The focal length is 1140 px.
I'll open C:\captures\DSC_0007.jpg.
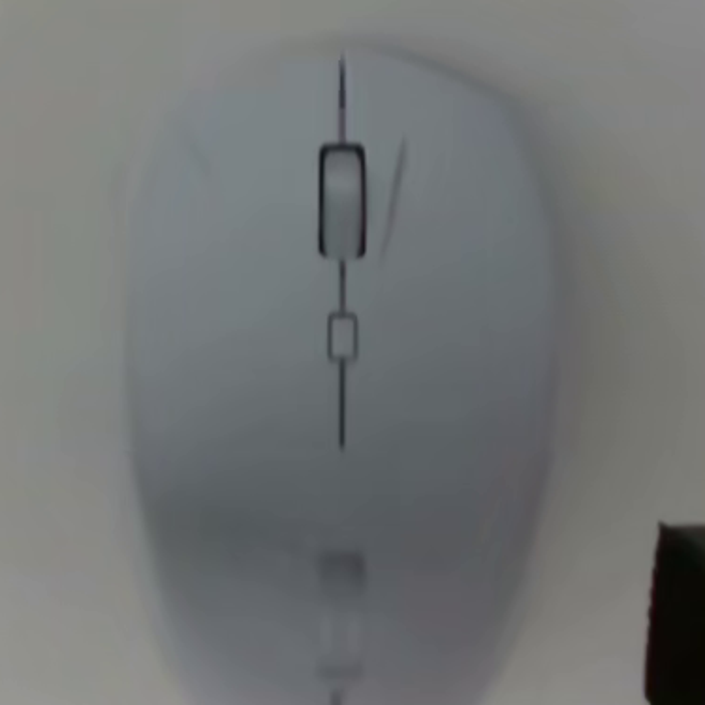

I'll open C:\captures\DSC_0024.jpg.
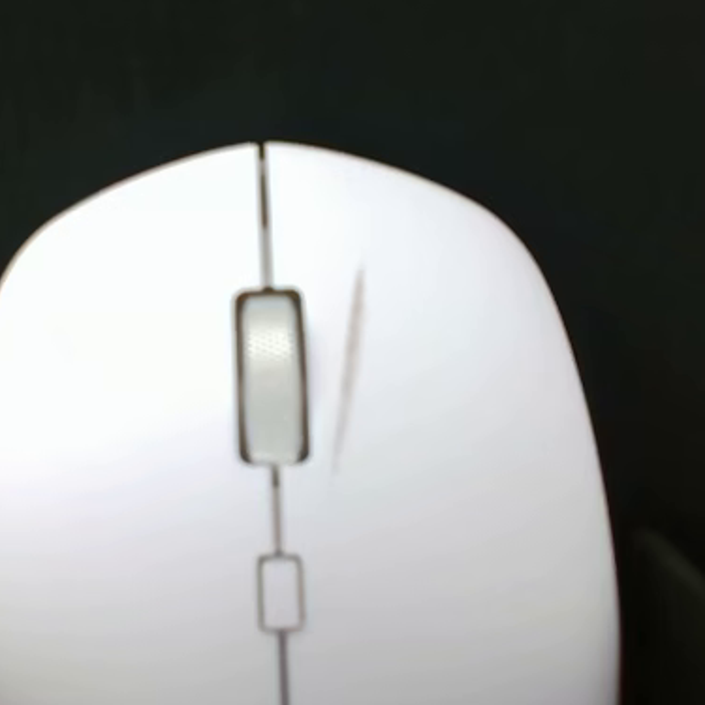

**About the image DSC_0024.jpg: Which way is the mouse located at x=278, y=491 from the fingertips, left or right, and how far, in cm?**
0.2 centimeters to the right

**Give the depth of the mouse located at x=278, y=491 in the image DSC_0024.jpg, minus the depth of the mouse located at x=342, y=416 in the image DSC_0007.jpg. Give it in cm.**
-7.1 centimeters

